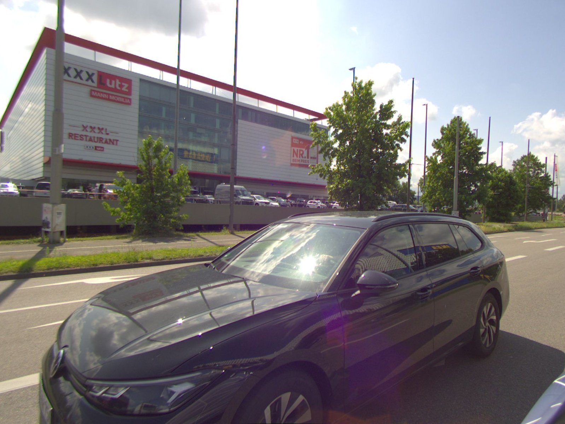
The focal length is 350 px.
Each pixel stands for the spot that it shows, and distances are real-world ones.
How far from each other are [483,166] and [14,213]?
121ft

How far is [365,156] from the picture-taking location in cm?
2322

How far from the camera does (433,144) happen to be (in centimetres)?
3642

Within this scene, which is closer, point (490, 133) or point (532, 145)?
point (490, 133)

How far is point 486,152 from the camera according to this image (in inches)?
1319

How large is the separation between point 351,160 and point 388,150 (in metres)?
2.69

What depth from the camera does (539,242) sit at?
54.7ft

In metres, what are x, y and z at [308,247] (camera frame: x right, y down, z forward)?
(0.30, 0.39, 4.09)

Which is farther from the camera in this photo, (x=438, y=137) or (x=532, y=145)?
(x=532, y=145)

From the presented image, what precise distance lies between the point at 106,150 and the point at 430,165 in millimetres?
58359

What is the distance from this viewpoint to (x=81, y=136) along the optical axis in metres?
63.7

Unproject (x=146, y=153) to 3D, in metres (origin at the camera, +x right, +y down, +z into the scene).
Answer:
(-6.05, -2.50, 15.57)

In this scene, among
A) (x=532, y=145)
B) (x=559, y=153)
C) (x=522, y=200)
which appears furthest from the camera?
(x=559, y=153)

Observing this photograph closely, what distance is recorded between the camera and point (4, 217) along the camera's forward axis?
15.4 metres

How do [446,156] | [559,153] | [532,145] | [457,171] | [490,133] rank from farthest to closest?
1. [559,153]
2. [532,145]
3. [490,133]
4. [446,156]
5. [457,171]

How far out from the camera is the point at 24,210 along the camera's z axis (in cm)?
1589

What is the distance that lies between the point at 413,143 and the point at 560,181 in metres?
49.6

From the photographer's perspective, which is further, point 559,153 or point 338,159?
point 559,153

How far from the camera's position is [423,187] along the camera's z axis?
3560 centimetres

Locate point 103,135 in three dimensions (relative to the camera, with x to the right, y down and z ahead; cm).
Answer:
(-3377, -1394, 6623)

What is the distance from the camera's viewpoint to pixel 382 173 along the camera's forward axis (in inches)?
898

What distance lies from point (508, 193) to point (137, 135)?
64464mm

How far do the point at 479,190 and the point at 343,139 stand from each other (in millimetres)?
16440
